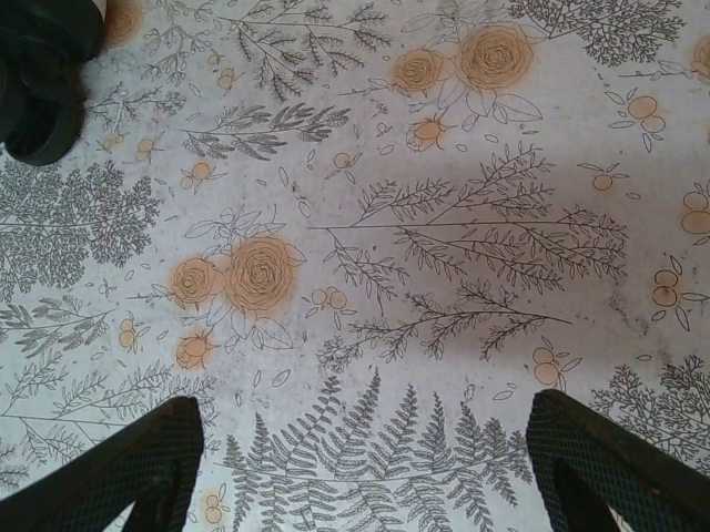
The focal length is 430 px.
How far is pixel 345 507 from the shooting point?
202 millimetres

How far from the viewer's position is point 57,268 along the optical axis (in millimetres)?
272

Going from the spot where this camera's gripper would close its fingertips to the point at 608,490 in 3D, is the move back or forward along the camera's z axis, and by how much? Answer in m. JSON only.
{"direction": "back", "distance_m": 0.029}

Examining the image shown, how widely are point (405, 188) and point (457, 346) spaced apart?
85 millimetres

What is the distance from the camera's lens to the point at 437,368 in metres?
0.205

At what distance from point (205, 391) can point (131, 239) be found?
4.16 inches

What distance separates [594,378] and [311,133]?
0.190 metres

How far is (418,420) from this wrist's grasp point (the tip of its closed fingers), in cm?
11.6

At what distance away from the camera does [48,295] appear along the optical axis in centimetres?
26.9

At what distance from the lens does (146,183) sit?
26.7 centimetres

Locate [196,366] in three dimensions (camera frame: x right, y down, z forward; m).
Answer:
(-0.087, 0.052, 0.235)

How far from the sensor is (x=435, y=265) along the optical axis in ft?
0.704

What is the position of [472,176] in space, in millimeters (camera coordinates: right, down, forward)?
(59, -47, 219)

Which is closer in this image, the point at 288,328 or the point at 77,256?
the point at 288,328

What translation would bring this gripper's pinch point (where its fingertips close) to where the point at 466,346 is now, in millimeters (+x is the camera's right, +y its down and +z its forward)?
(50, 4, 108)

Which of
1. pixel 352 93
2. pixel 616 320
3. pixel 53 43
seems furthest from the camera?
pixel 53 43

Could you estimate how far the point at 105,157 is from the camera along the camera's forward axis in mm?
280

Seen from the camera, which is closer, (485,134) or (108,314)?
(485,134)

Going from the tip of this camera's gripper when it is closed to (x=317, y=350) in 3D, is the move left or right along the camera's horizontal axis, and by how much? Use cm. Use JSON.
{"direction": "left", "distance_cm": 2.2}

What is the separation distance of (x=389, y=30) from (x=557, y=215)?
0.142 meters

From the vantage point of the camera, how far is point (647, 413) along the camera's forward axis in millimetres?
181

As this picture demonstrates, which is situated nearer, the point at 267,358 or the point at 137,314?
the point at 267,358

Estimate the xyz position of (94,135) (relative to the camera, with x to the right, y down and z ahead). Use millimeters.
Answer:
(-175, -90, 286)

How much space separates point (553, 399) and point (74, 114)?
0.324 metres

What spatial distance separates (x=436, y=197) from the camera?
0.727 ft

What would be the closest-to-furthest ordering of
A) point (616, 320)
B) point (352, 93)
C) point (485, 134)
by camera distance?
point (616, 320) → point (485, 134) → point (352, 93)

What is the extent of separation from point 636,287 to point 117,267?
10.99 inches
